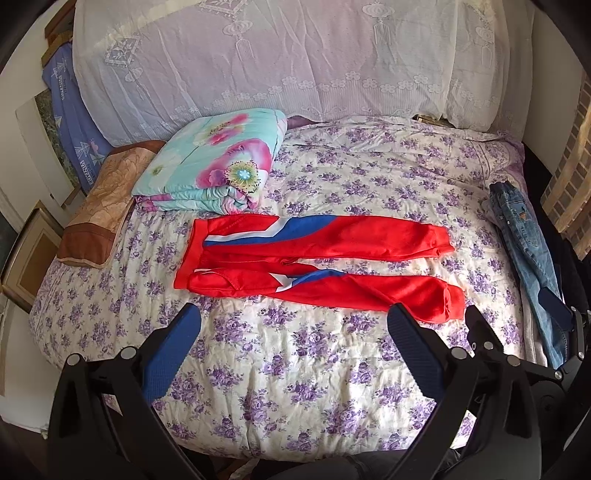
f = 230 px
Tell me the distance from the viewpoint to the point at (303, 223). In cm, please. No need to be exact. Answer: 55 centimeters.
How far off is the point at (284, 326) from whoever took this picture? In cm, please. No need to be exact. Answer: About 41 centimeters.
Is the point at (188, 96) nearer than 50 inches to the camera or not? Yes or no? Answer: yes
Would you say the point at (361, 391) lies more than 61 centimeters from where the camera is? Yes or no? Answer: no
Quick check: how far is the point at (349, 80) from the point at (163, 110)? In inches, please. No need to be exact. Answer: Roughly 29 inches in a straight line.
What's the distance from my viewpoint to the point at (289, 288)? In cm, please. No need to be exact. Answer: It's about 44 centimeters away.
